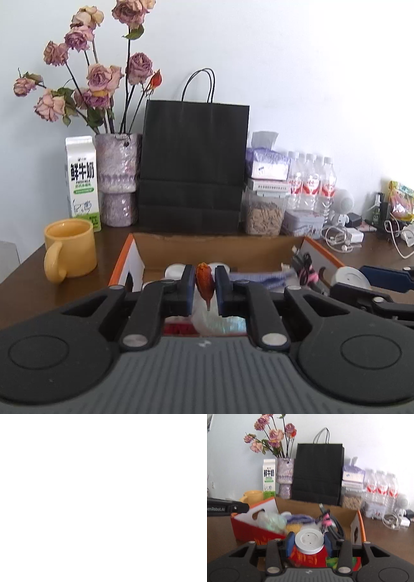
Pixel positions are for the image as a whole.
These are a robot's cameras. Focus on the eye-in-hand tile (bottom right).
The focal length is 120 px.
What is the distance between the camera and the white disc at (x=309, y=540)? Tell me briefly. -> Relative to the camera, the white disc at (x=309, y=540) sits at a depth of 5.2 inches.
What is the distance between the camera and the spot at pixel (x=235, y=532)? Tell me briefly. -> Relative to the camera, the spot at pixel (x=235, y=532) sits at a depth of 10.7 inches.
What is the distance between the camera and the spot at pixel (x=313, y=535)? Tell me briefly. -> Relative to the camera, the spot at pixel (x=313, y=535) sits at a depth of 5.5 inches.
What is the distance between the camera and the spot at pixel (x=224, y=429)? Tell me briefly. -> Relative to the camera, the spot at pixel (x=224, y=429) sits at a depth of 38.1 inches.
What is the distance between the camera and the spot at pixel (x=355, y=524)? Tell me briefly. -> Relative to the camera, the spot at pixel (x=355, y=524) sits at a depth of 13.6 inches.
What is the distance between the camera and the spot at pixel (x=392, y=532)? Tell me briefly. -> Relative to the camera, the spot at pixel (x=392, y=532) sits at a depth of 14.9 inches.
